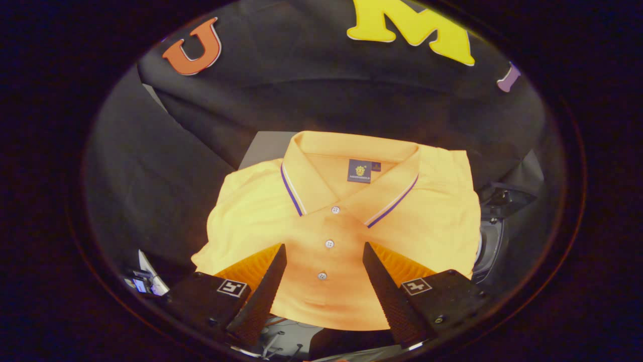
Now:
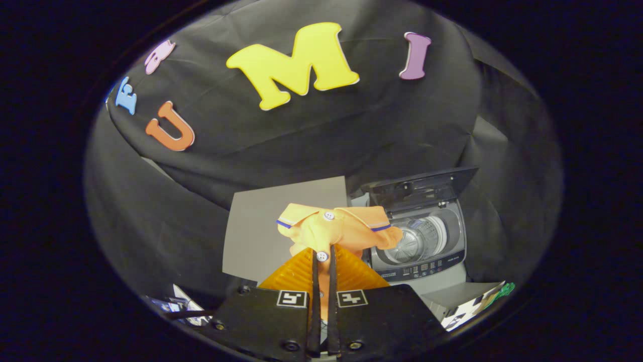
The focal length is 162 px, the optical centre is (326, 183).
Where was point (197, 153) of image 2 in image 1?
[212, 79]
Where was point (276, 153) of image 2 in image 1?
[322, 100]
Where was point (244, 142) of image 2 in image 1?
[289, 73]
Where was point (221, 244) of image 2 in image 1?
[205, 204]
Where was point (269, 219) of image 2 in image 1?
hidden
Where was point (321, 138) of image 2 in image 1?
[386, 99]
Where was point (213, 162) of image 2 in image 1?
[231, 94]
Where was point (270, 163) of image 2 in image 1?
[307, 111]
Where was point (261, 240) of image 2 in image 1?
hidden
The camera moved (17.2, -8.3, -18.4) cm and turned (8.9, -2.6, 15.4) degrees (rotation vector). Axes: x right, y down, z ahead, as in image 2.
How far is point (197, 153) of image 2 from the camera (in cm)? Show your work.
Same point in image 1: (212, 79)
Lens distortion: too large to triangulate
Depth by eye ≈ 61.4 cm
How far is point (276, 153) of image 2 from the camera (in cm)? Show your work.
Same point in image 1: (322, 100)
Lens distortion: too large to triangulate
Depth by eye ≈ 74.6 cm
